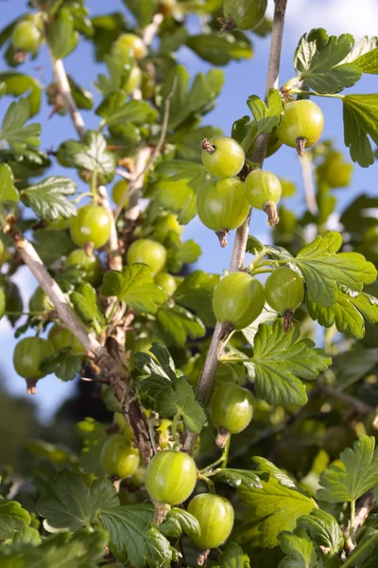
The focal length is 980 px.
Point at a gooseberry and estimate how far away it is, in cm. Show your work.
Pixel: (222, 206)
Edge pixels: (220, 245), (226, 179)
Span in the image = sqrt((226 - 220)^2 + (245 - 179)^2) = 66 px
True span: about 2.1 cm
Distance from the camera = focal length * true span / span in the image = 980 * 2.1 / 66 = 31.2 cm
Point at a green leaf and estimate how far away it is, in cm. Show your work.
Pixel: (284, 364)
Edge pixels: (277, 320), (291, 405)
Span in the image = sqrt((291 - 277)^2 + (405 - 320)^2) = 86 px
True span: about 2.8 cm
Distance from the camera = focal length * true span / span in the image = 980 * 2.8 / 86 = 31.9 cm
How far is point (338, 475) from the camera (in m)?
0.33
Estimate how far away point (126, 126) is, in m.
0.45
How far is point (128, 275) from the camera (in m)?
0.37
